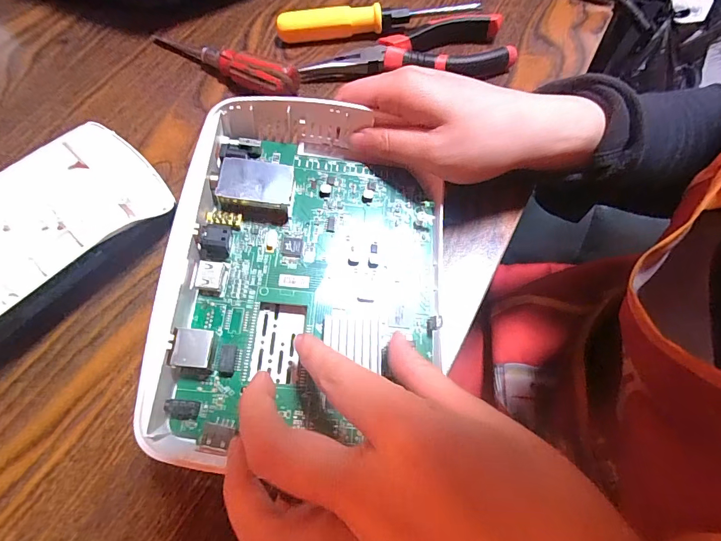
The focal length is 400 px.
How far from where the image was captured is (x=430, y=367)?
170mm

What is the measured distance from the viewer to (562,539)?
119 mm

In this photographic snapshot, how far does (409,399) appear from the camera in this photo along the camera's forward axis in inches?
5.03

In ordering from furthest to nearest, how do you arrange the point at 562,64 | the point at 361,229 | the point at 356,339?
the point at 562,64 → the point at 361,229 → the point at 356,339

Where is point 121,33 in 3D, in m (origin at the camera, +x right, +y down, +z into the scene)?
(-0.199, -0.196, 0.330)

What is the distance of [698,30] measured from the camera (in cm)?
93.4

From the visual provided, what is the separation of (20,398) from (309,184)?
0.19m

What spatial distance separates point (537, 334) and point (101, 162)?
39.4 cm

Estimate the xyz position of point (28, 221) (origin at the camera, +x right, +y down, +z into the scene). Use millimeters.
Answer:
(-209, -31, 251)

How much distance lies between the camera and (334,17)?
0.998 ft

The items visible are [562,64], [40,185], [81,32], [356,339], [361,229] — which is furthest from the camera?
[81,32]

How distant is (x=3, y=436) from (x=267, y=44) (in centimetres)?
31.0

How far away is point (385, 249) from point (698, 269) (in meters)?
0.20

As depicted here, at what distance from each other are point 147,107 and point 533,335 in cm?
38.9

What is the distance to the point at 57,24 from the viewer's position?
0.34m

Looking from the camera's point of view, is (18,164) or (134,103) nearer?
(18,164)

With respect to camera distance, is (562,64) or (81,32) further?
(81,32)

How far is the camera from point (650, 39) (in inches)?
36.64

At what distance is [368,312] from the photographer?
0.20 metres

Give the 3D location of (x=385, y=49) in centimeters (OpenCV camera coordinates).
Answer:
(1.8, -16.1, 29.0)

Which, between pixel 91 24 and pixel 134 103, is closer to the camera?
pixel 134 103

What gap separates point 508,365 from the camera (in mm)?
370

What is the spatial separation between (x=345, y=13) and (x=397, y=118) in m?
0.15
